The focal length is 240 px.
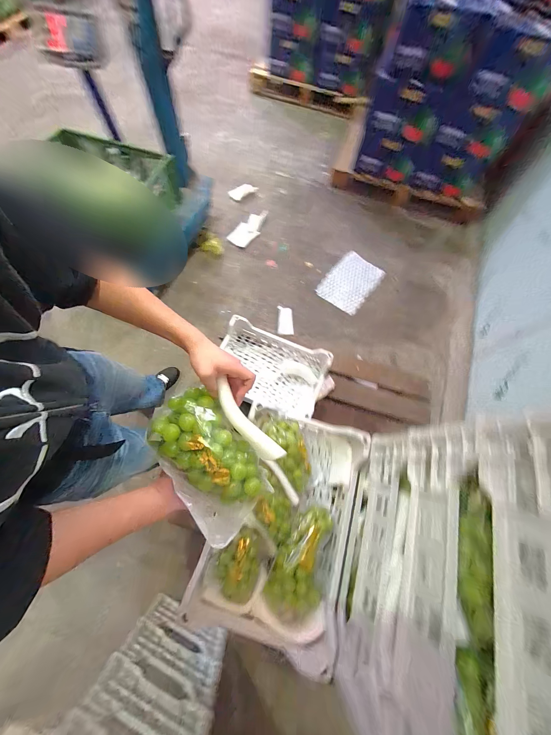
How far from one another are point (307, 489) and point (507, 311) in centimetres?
158.1

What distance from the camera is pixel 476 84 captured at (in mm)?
1249

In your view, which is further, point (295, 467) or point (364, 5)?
point (364, 5)

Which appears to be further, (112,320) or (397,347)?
(397,347)

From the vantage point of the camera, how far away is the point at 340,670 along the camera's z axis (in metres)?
0.520

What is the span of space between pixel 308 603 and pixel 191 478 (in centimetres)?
53.0

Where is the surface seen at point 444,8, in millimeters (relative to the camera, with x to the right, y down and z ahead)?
(768, -1631, 1097)

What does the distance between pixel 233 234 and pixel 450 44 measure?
150.2cm

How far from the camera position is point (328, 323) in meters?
1.703

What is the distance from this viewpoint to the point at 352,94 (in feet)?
6.286

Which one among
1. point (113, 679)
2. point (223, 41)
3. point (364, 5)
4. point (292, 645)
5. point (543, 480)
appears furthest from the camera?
point (223, 41)

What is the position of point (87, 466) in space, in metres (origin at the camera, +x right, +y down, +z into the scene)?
(-0.434, 0.228, 0.556)

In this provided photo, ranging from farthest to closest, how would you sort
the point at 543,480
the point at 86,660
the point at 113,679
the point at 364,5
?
the point at 364,5, the point at 86,660, the point at 113,679, the point at 543,480

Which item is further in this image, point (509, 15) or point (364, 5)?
point (364, 5)

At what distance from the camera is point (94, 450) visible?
0.467m

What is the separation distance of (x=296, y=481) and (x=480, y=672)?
18.76 inches

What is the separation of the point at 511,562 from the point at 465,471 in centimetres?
11.8

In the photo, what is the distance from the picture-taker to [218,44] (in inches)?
65.40

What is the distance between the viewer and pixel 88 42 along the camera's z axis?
2.640 feet

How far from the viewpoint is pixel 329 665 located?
535 millimetres

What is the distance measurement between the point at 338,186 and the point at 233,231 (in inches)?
39.53

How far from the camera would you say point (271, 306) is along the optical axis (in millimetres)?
1760

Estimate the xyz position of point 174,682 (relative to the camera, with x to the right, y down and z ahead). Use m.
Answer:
(-0.357, 1.115, 0.853)
